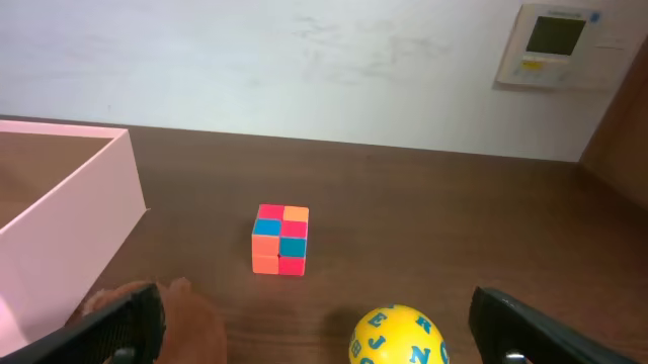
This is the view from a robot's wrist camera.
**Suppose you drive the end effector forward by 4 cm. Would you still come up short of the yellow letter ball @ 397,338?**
Yes

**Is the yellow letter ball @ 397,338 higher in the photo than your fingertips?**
No

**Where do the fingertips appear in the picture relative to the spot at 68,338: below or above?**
Above

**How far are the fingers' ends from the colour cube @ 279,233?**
21.6 cm

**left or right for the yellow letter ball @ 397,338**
Right

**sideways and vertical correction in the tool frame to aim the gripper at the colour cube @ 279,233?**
Left by 4.0 cm, then down by 10.1 cm

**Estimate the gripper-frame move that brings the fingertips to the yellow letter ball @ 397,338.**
Right by 4.8 cm, then down by 10.5 cm, then forward by 7.5 cm

